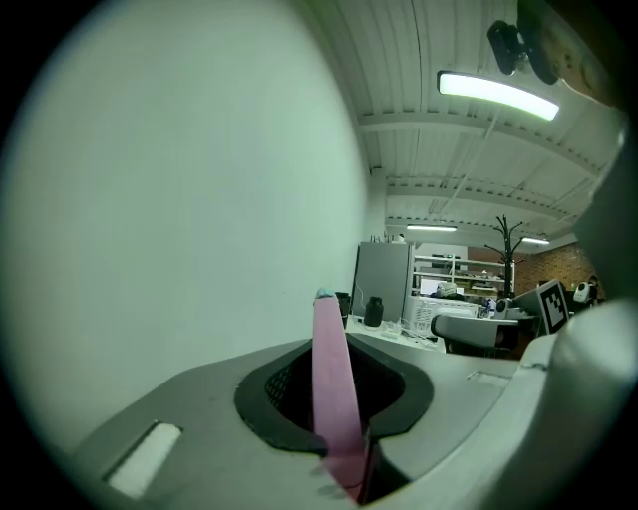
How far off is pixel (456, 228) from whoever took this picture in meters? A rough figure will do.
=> About 2.6m from the camera.
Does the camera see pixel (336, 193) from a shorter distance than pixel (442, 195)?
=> yes
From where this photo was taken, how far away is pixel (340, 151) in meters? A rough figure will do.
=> The camera is 0.9m from pixel (340, 151).
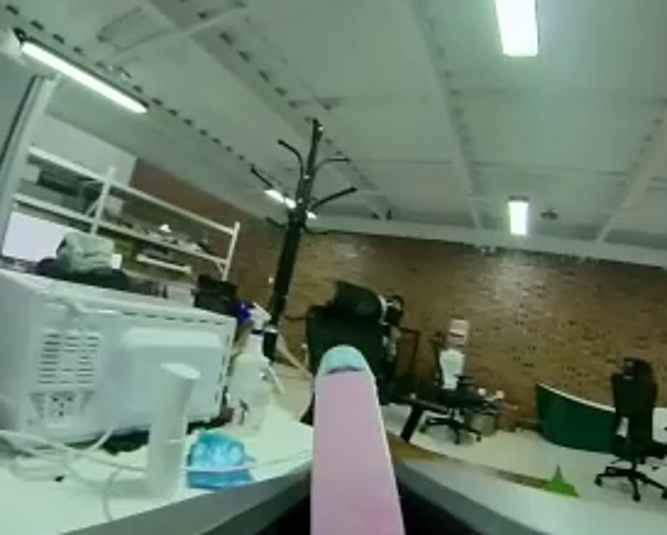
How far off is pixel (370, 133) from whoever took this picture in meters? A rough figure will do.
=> About 3.4m from the camera.
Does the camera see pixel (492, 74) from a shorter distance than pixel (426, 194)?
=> yes
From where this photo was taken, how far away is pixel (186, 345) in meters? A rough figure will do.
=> The camera is 0.7m from pixel (186, 345).
